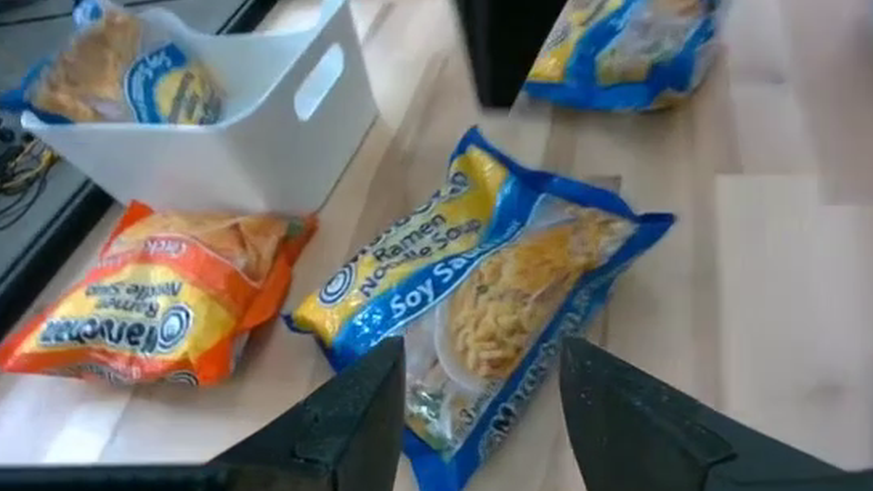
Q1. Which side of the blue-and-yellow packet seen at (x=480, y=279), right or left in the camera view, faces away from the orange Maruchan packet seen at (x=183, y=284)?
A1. right

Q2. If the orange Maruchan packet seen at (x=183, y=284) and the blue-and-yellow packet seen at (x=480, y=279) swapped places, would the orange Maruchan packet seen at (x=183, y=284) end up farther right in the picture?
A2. yes

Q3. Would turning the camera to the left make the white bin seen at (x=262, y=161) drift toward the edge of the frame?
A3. no

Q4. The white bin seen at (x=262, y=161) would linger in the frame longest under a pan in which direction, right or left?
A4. left

